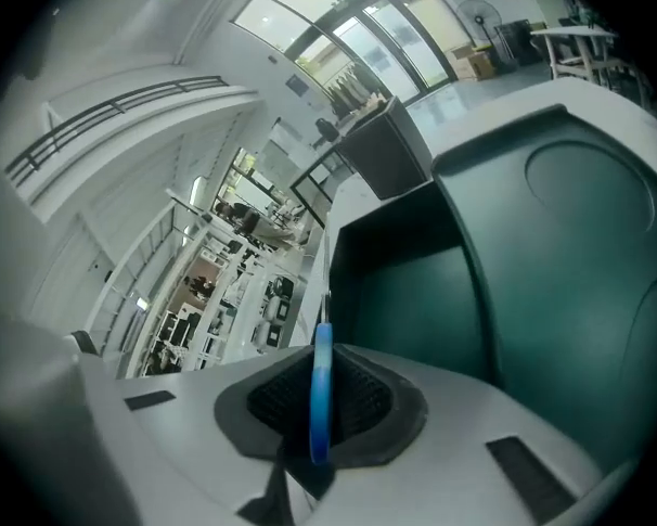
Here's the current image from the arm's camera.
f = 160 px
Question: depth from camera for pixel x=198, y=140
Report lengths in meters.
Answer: From where the picture was taken, pixel x=198, y=140 is about 2.20 meters away.

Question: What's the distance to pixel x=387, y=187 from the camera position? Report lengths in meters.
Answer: From the look of it, pixel x=387, y=187 is 0.24 meters from the camera.

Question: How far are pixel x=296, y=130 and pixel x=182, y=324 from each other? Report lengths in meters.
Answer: Measured in 3D, the distance from pixel x=296, y=130 to pixel x=182, y=324 is 6.48 meters.

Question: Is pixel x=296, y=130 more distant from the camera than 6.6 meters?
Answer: no

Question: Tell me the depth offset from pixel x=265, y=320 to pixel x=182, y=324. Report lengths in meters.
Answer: Along the viewing axis, pixel x=182, y=324 lies beyond pixel x=265, y=320 by 2.27 meters.

